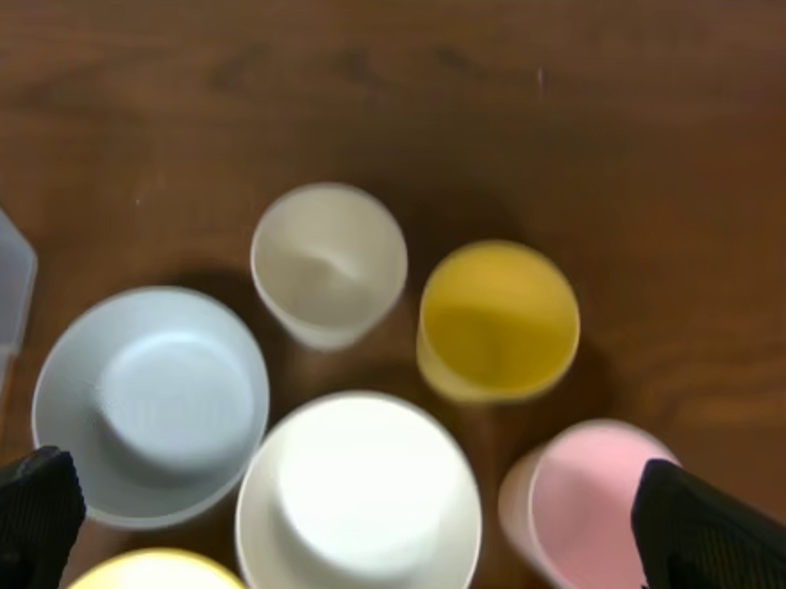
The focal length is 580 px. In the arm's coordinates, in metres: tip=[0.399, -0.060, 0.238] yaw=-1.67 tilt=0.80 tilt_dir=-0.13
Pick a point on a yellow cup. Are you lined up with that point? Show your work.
Yellow cup: at (152, 580)
Where the gripper would land if lowered straight down: (334, 512)
Offset right in the image ~ -0.096 m
Offset up in the image ~ -0.036 m
Image right, in the arm's axes = (cos(yaw), sin(yaw)) = (cos(-1.67), sin(-1.67)) = (-0.099, -0.995)
Image up, in the arm's axes = (-sin(yaw), cos(yaw)) = (0.995, -0.099)
Move = offset right * image right + offset up * image up = -0.096 * (-0.099, -0.995) + (-0.036) * (0.995, -0.099) = (-0.026, 0.099) m
Target = tip + move = (0.399, -0.060) + (-0.026, 0.099) = (0.373, 0.039) m
Distance to move = sqrt((-0.026)**2 + 0.099**2) = 0.102 m
Lined up (within 0.02 m)? 0.102 >= 0.02, so no
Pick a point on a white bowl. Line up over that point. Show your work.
White bowl: at (152, 391)
Where the gripper would land if lowered straight down: (334, 512)
Offset right in the image ~ -0.109 m
Offset up in the image ~ 0.066 m
Image right, in the arm's axes = (cos(yaw), sin(yaw)) = (cos(-1.67), sin(-1.67)) = (-0.099, -0.995)
Image up, in the arm's axes = (-sin(yaw), cos(yaw)) = (0.995, -0.099)
Move = offset right * image right + offset up * image up = -0.109 * (-0.099, -0.995) + 0.066 * (0.995, -0.099) = (0.076, 0.102) m
Target = tip + move = (0.399, -0.060) + (0.076, 0.102) = (0.475, 0.042) m
Distance to move = sqrt(0.076**2 + 0.102**2) = 0.127 m
Lined up to begin with (within 0.02 m)? 0.127 >= 0.02, so no
